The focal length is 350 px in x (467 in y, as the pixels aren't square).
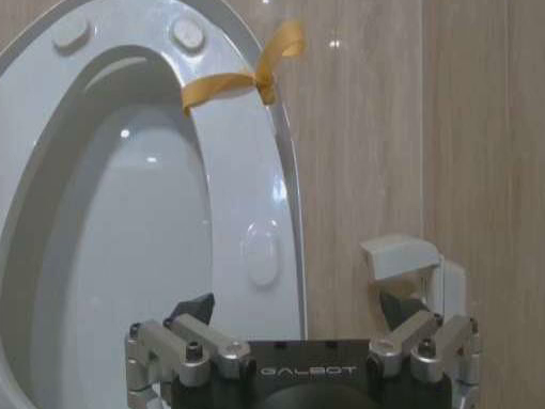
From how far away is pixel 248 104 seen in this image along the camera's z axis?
0.364 meters

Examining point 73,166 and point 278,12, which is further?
point 278,12

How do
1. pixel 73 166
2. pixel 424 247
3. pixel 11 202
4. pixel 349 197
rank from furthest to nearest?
pixel 349 197, pixel 424 247, pixel 73 166, pixel 11 202

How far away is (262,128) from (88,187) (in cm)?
21.6

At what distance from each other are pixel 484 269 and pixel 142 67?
546 mm

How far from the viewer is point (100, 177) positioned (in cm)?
41.5

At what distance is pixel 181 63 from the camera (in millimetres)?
378

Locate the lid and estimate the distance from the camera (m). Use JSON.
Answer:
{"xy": [143, 278], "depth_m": 0.403}

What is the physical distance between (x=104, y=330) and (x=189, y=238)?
0.121 metres

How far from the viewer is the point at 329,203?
0.663 m

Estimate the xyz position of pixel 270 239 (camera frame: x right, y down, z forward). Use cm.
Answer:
(-0.1, 2.4, 32.6)

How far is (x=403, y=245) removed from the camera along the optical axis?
22.39 inches

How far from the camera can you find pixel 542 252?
423 mm

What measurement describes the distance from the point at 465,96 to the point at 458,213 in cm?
15.6

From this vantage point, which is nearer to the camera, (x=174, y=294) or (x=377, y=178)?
(x=174, y=294)

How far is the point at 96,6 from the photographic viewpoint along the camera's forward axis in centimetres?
39.5

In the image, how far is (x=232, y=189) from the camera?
1.118 ft

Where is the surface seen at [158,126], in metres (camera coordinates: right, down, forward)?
(-0.140, -0.073, 0.429)
